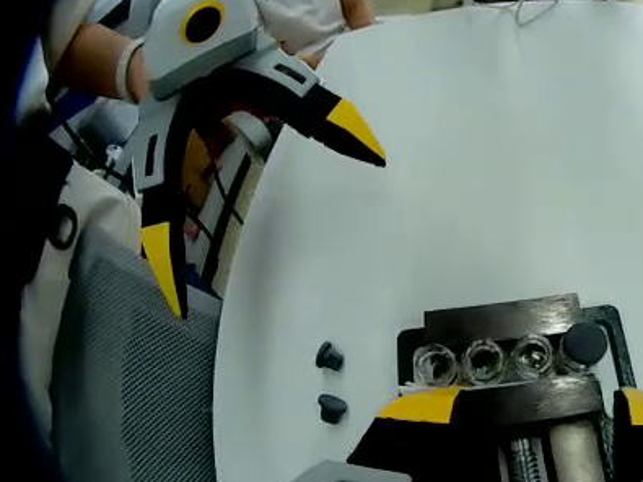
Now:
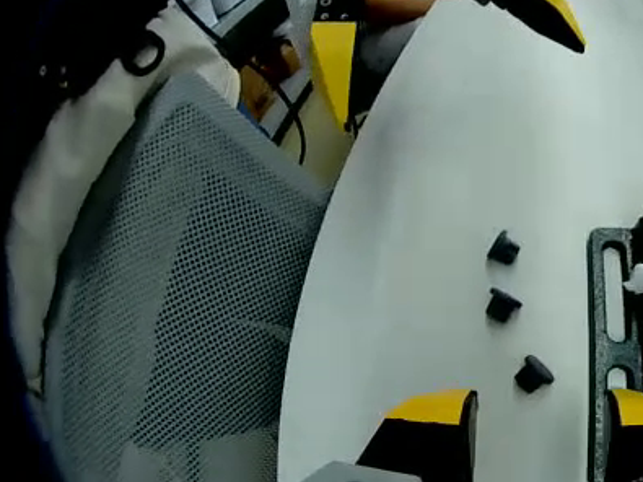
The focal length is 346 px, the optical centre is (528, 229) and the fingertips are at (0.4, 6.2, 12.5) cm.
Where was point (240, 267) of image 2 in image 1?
[168, 380]
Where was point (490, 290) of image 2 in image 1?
[321, 398]
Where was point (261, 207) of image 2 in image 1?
[173, 329]
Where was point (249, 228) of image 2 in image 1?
[169, 347]
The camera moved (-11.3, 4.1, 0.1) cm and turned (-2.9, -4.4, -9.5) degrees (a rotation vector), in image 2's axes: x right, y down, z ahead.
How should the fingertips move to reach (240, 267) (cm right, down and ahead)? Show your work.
In image 1: (168, 380)
Lens distortion: too large to triangulate
Depth ~ 17.6 cm
Right of the camera ~ -19.9 cm
Down from the camera ~ 2.6 cm
Offset = (right, down, depth) - fingertips = (-19.9, 2.6, 17.6) - (0.4, 6.2, 12.5) = (-20.3, -3.6, 5.1) cm
Between the fingers? no
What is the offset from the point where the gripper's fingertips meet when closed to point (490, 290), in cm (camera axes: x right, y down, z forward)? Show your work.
In image 1: (321, 398)
Lens distortion: too large to triangulate
Depth ~ 18.3 cm
Right of the camera = (x - centre x) * depth / focal length = (490 - 528) * 18.3 / 346 = -2.0 cm
Down from the camera = (y - centre y) * depth / focal length = (290 - 229) * 18.3 / 346 = 3.2 cm
Offset = (right, down, depth) - fingertips = (-2.0, 3.2, 18.3) - (0.4, 6.2, 12.5) = (-2.4, -3.0, 5.8) cm
Between the fingers? no
